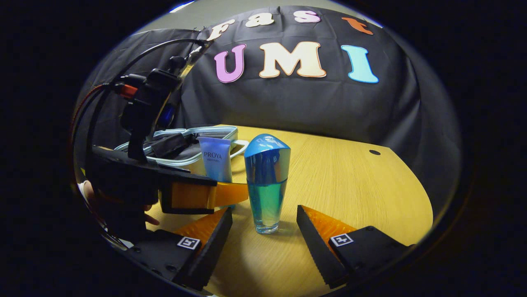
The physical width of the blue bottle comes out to 35mm.
